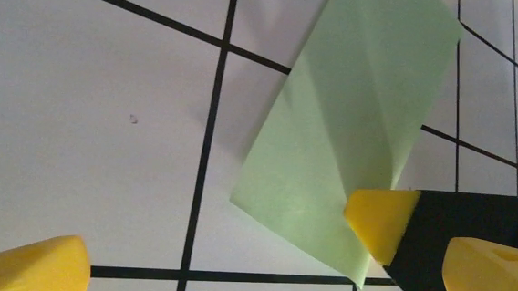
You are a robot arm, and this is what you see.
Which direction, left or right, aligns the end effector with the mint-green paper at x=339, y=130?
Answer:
right
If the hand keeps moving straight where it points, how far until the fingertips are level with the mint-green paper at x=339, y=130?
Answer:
4.3 in
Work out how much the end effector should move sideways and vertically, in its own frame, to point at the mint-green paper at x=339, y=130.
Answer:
1.7 in right, 0.8 in down
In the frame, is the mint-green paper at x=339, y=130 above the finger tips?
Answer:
yes
